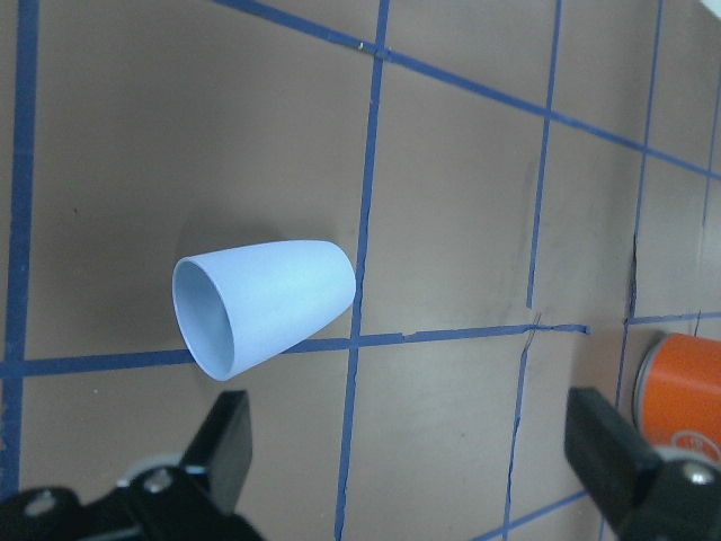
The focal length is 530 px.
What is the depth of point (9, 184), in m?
0.281
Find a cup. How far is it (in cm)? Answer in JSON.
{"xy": [249, 301], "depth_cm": 29.5}
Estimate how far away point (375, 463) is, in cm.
46.9
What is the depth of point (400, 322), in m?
0.471
